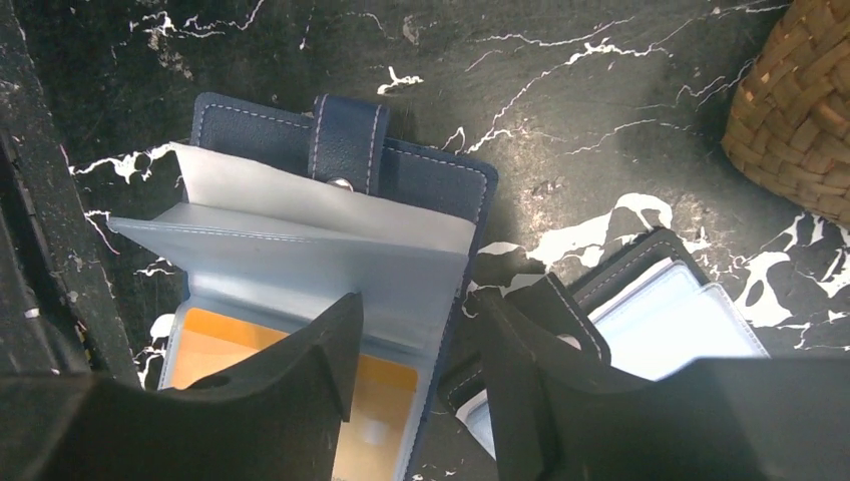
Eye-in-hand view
TCP lateral offset to the wicker basket at (786, 139) ... 10 centimetres right
